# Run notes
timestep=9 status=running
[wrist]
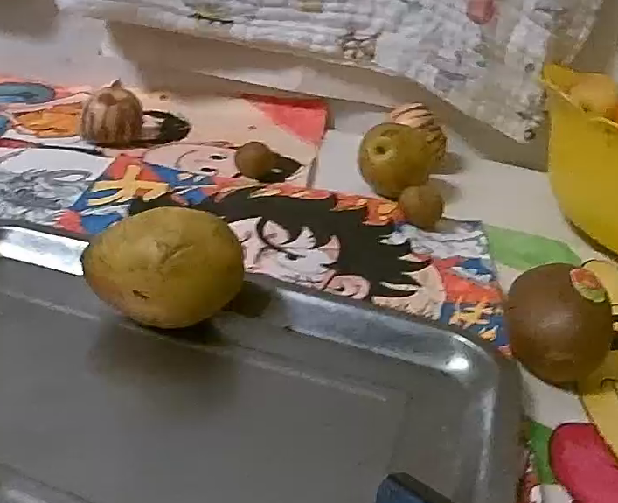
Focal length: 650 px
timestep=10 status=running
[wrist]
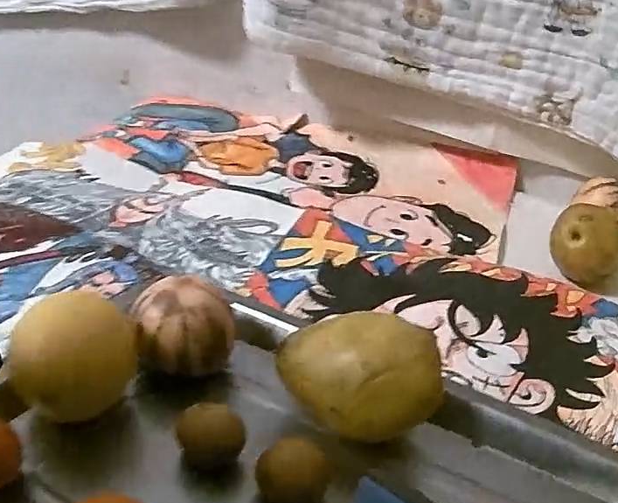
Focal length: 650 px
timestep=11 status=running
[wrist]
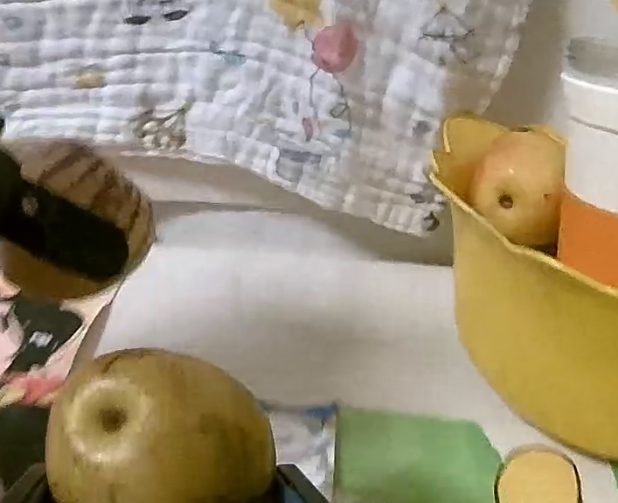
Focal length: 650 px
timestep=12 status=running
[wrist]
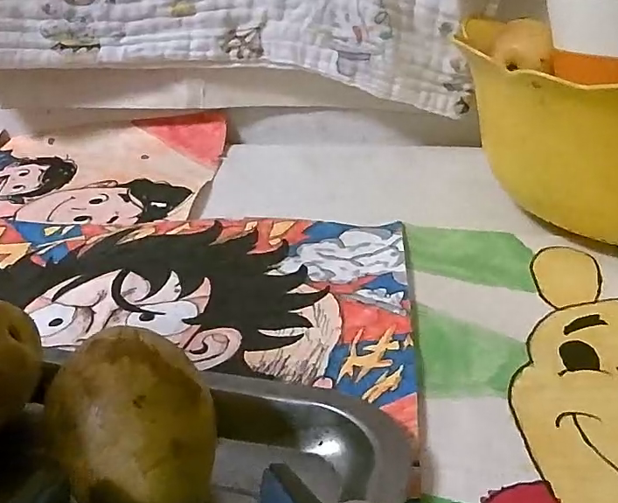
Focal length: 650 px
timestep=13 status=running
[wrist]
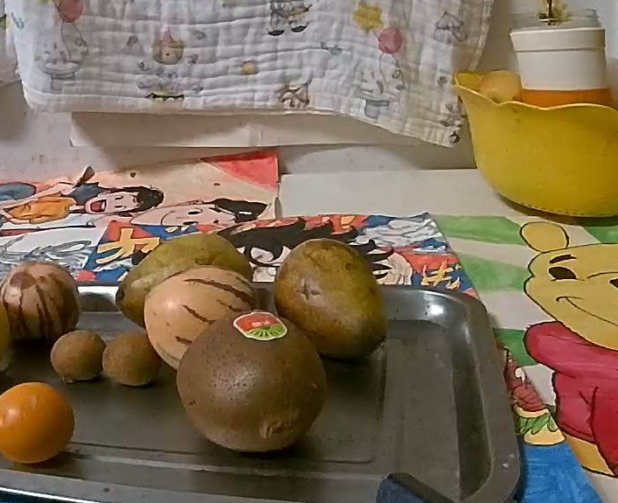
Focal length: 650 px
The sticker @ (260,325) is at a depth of twenty-five centimetres.
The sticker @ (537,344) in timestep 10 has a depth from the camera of thirty-six centimetres.
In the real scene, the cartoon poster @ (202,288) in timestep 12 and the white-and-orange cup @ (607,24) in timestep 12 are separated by twenty-five centimetres, point to point.
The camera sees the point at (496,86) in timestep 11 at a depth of thirty-four centimetres.
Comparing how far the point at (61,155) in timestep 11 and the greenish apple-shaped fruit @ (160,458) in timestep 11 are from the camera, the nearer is the greenish apple-shaped fruit @ (160,458) in timestep 11.
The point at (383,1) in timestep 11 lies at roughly thirty-two centimetres from the camera.
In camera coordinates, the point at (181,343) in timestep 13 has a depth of twenty-nine centimetres.
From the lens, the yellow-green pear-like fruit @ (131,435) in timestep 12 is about sixteen centimetres away.
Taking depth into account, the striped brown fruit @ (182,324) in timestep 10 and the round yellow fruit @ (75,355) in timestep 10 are five centimetres apart.
